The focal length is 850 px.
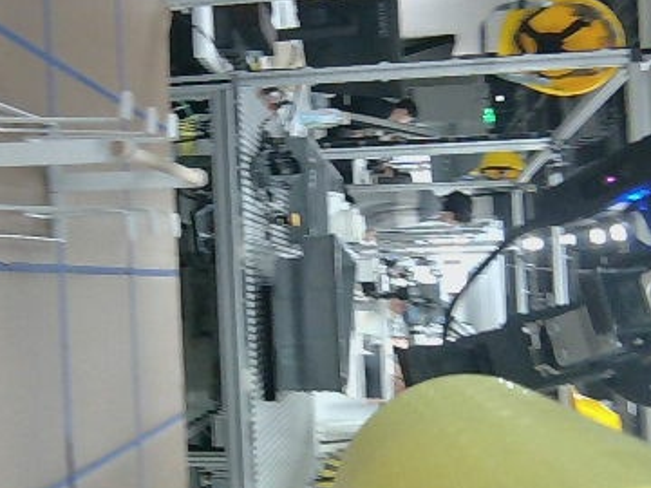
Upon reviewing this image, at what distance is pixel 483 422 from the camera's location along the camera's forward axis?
0.172 metres

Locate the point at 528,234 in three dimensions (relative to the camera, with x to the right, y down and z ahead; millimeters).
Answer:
(97, -5, 408)

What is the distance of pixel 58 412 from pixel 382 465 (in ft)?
2.671

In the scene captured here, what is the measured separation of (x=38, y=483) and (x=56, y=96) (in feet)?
1.426

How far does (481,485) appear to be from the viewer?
5.60 inches

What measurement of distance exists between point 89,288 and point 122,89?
315mm

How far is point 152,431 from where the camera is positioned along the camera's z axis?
47.48 inches

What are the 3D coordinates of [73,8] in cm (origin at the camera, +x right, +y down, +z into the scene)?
(-30.8, -28.8, 103.5)

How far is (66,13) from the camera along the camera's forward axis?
1.009 metres

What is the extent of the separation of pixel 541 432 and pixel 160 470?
3.782 ft

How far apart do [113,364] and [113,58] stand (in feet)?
1.370

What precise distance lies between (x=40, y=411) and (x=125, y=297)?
289 millimetres

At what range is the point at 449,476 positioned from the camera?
151mm

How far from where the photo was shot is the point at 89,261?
102.9cm

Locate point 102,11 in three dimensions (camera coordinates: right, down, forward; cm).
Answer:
(-29.8, -31.0, 113.3)

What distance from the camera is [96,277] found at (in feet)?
3.441

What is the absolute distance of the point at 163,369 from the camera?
1.290 meters

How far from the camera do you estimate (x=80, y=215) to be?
39.79 inches
